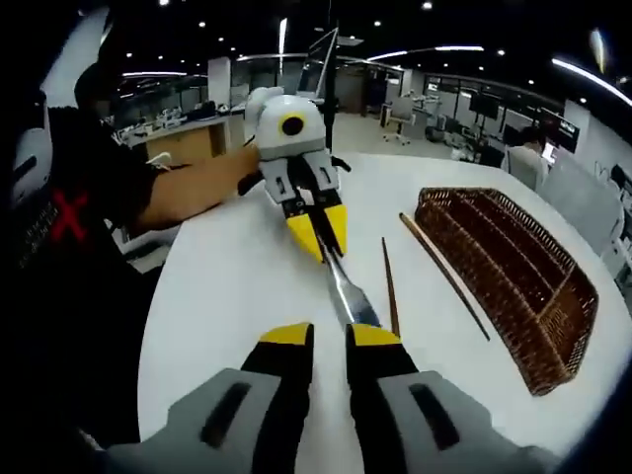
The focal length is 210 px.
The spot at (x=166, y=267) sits 0.22 m from the camera.
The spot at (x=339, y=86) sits 4.62 m from the camera.
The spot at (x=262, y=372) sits 0.06 m from the camera.
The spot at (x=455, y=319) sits 0.18 m from the camera.
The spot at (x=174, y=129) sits 1.34 m from the camera.
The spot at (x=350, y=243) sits 0.27 m from the camera.
